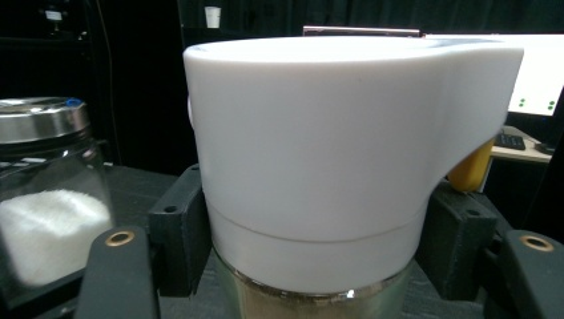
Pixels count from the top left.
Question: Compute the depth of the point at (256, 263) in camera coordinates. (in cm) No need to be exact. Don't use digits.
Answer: Seven centimetres

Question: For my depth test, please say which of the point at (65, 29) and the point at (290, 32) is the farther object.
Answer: The point at (290, 32)

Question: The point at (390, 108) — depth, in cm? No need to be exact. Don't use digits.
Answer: Five centimetres

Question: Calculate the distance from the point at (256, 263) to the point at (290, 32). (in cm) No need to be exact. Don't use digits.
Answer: Two hundred twenty-five centimetres

